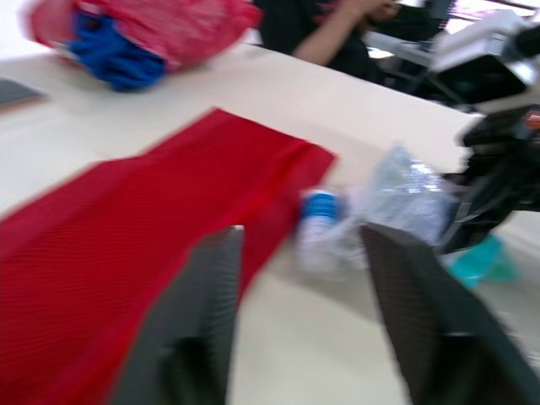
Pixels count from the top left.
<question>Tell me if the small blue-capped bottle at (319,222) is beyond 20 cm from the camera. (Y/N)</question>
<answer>Y</answer>
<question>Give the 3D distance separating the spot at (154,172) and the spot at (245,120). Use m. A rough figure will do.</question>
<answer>0.16 m</answer>
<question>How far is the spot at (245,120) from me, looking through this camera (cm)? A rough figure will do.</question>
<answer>42 cm</answer>
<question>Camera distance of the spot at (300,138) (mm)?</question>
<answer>398 mm</answer>
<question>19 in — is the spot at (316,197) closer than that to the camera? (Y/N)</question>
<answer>Y</answer>
